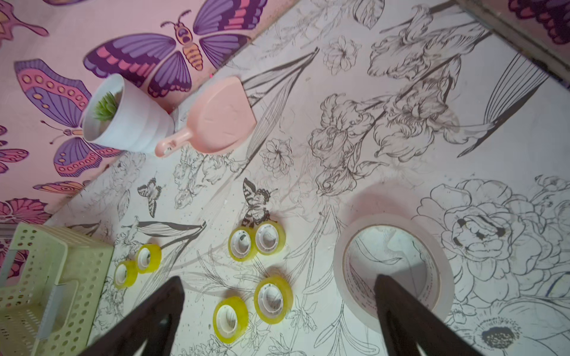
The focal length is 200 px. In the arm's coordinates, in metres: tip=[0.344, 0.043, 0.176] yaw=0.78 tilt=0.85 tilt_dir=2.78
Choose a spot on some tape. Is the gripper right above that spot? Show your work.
Tape: pixel (274, 293)
Where the gripper would land: (334, 262)
Gap right in the picture ≈ -0.092 m
Gap up in the picture ≈ -0.045 m
Picture right, in the arm's axes = (cos(yaw), sin(yaw)) = (cos(0.78), sin(0.78)) = (0.711, 0.703)
Picture up, in the arm's axes = (-sin(yaw), cos(yaw)) = (-0.703, 0.711)
Move = gap right × picture right + gap up × picture up = -0.092 × (0.711, 0.703) + (-0.045) × (-0.703, 0.711) = (-0.034, -0.097) m
Target = tip + move = (0.344, 0.043) + (-0.034, -0.097) = (0.310, -0.054) m
Distance to move = √((-0.034)² + (-0.097)²) = 0.103 m
Lined up (within 0.02 m)? 0.103 ≥ 0.02, so no
